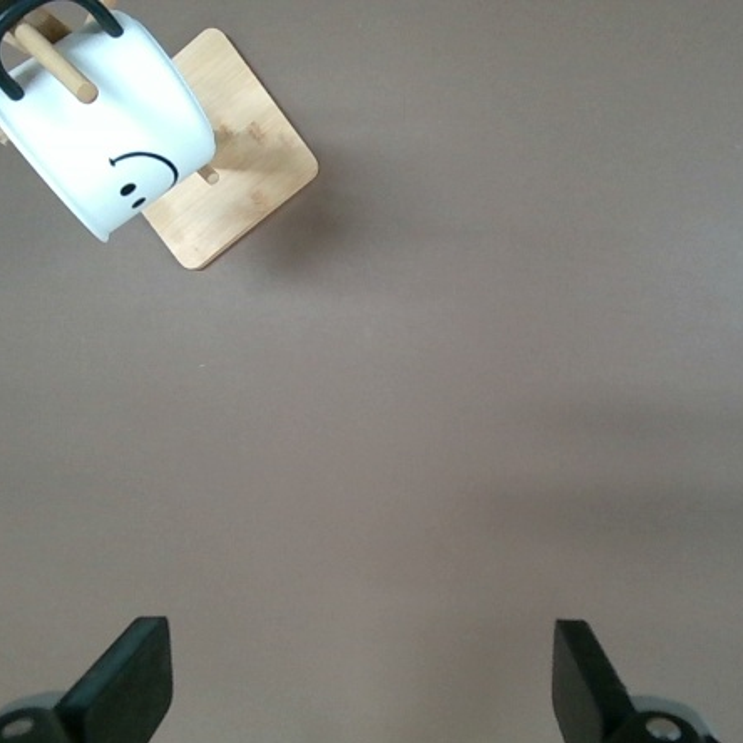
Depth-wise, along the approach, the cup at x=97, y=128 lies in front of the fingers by 6.7 in.
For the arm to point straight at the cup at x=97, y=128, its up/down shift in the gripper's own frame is 7.4 in up.
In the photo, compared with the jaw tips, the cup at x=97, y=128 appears higher.
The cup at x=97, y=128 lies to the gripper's left.
